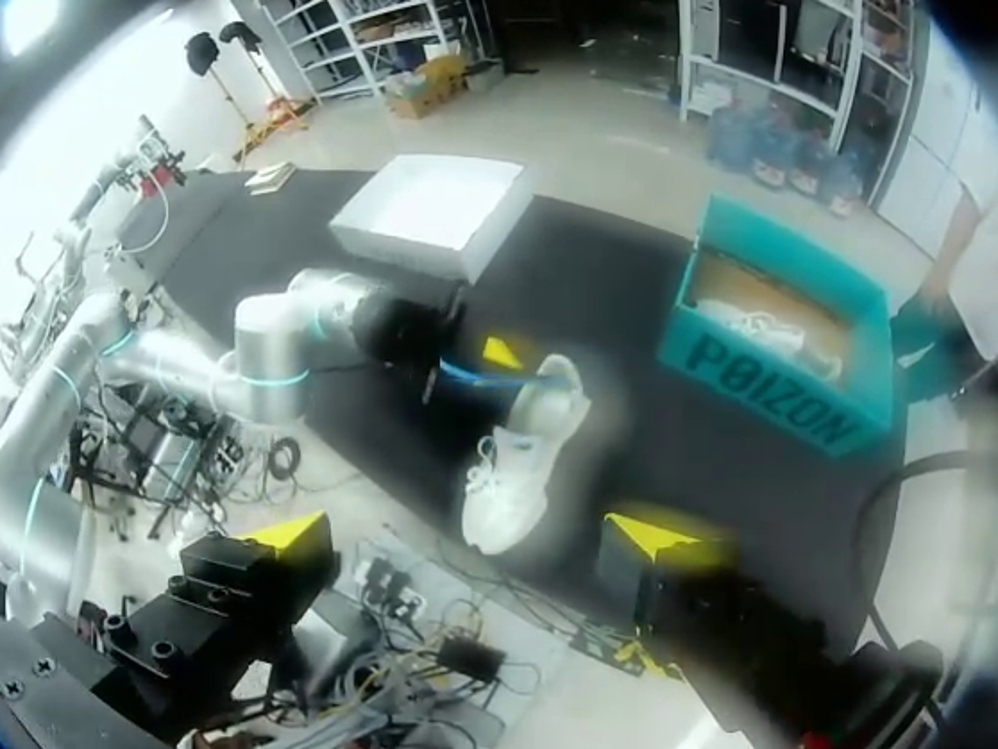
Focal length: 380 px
Query: After swapping the positions of the shoe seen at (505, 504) and the teal shoebox in an editor, which side of the shoe is the teal shoebox on, left or right?
(A) right
(B) left
Result: B
Query: With pixel x increasing to the right, is the teal shoebox's x-coordinate minus the image centre's x negative or positive?
(A) positive
(B) negative
Result: A
Query: Viewing this photo on a small screen that starts at the top and scrolls down, which of the teal shoebox or the shoe comes into view first?
(A) the teal shoebox
(B) the shoe
Result: A
Query: If this image loads line by line from the bottom up, which of the teal shoebox or the shoe appears on screen first?
(A) the teal shoebox
(B) the shoe
Result: B
